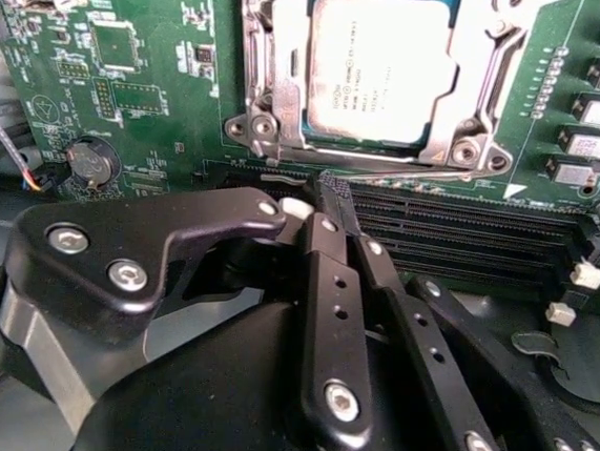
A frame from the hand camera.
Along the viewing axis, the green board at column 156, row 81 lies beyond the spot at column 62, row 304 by 83 mm.
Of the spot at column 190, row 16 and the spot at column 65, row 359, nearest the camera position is the spot at column 65, row 359.
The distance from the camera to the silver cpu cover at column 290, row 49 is 129 mm.
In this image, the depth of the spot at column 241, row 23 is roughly 134 mm.
